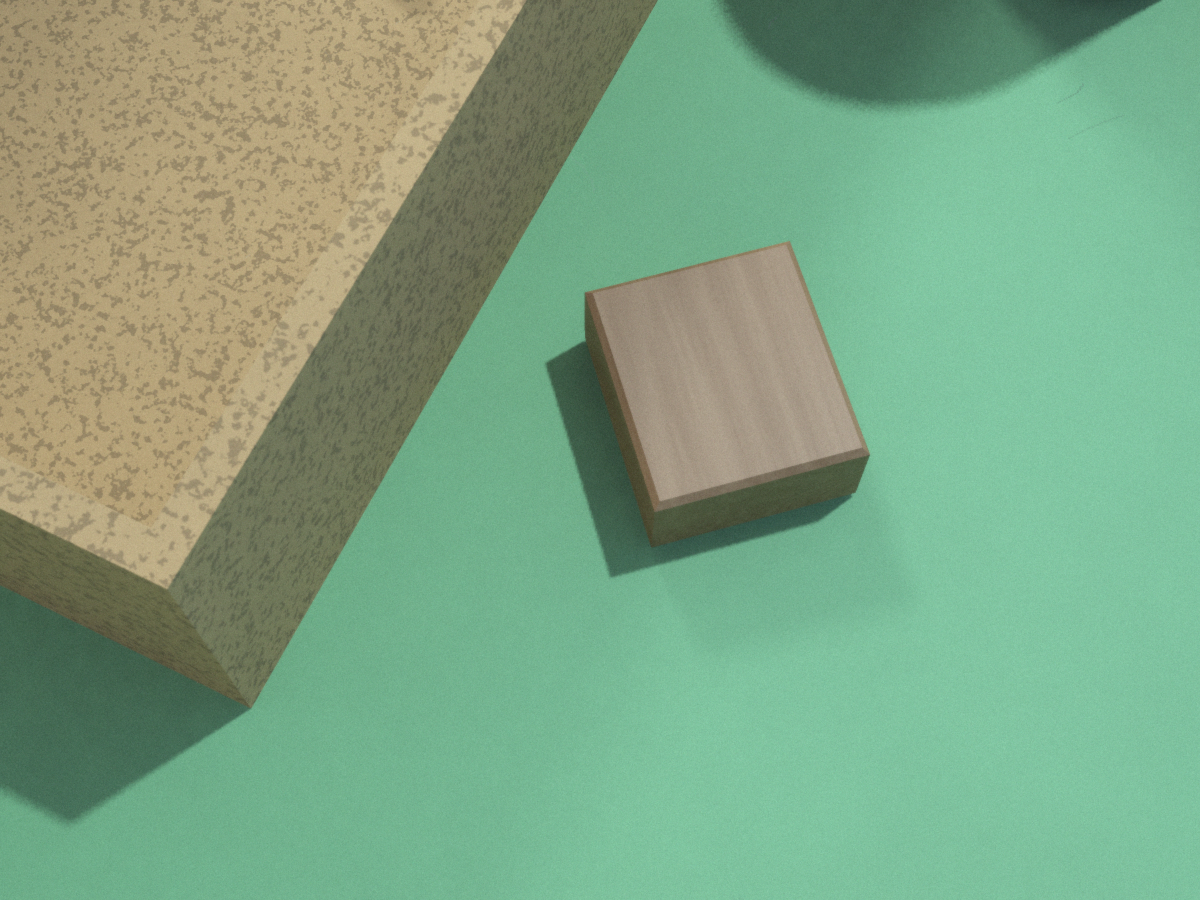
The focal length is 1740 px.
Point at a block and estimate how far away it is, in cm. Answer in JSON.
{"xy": [723, 393], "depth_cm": 34.8}
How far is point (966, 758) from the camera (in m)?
0.343
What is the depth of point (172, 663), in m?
0.342
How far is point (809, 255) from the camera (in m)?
0.387
